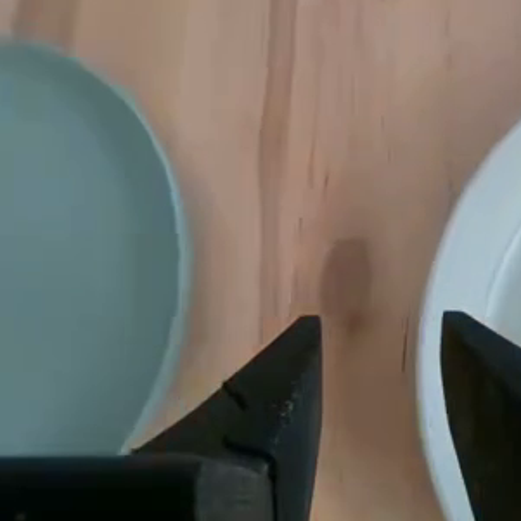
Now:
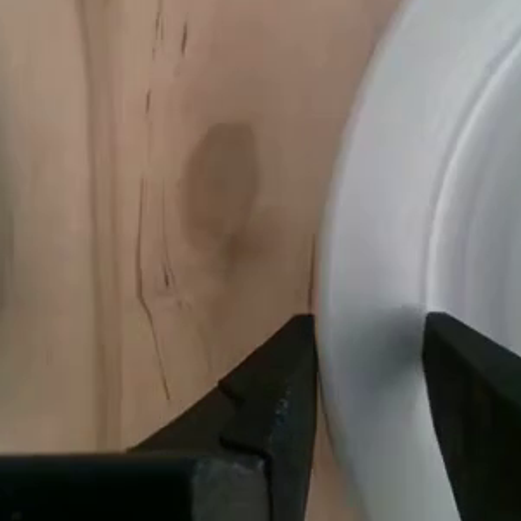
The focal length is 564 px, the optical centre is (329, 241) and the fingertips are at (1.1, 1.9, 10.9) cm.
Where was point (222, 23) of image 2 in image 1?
[351, 171]
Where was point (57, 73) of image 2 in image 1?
[242, 200]
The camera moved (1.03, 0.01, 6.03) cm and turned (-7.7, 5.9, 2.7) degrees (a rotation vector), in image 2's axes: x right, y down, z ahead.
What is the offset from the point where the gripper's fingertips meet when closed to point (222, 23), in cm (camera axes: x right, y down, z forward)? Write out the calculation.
Match in image 1: (351, 171)
Lens distortion: small
Without the rotation = (351, 171) rotated by (7.7, -5.9, -2.7) degrees = (287, 92)
Parallax in y = 92 − 23 = 69 px
Pixels from centre = 92 − 241 = -149 px
Depth = (focal length × move down − pixels from centre × move ahead) / parallax = (564 × 0.01 − (-149) × 6.03) / 69 = (5.64 − (-898.47)) / 69 = 904.11 / 69 = 13.1 cm
Right of the camera = (x − centre x) × depth / focal length = (222 − 329) × 13.1 / 564 = -2.5 cm
Down from the camera = (y − centre y) × depth / focal length = (23 − 241) × 13.1 / 564 = -5.1 cm
Offset = (right, down, depth) − fingertips = (-2.5, -5.1, 13.1) − (1.1, 1.9, 10.9) = (-3.6, -7.0, 2.2) cm
Between the fingers? no
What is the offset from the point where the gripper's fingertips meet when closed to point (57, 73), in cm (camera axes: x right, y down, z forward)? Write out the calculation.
Match in image 1: (242, 200)
Lens distortion: small
Without the rotation = (242, 200) rotated by (7.7, -5.9, -2.7) degrees = (175, 127)
Parallax in x = 175 − 57 = 118 px
Pixels from centre = 175 − 329 = -154 px
Depth = (focal length × move right − pixels from centre × move ahead) / parallax = (564 × 1.03 − (-154) × 6.03) / 118 = (580.92 − (-928.62)) / 118 = 1509.54 / 118 = 12.8 cm
Right of the camera = (x − centre x) × depth / focal length = (57 − 329) × 12.8 / 564 = -6.2 cm
Down from the camera = (y − centre y) × depth / focal length = (73 − 241) × 12.8 / 564 = -3.8 cm
Offset = (right, down, depth) − fingertips = (-6.2, -3.8, 12.8) − (1.1, 1.9, 10.9) = (-7.3, -5.7, 1.9) cm
Between the fingers? no
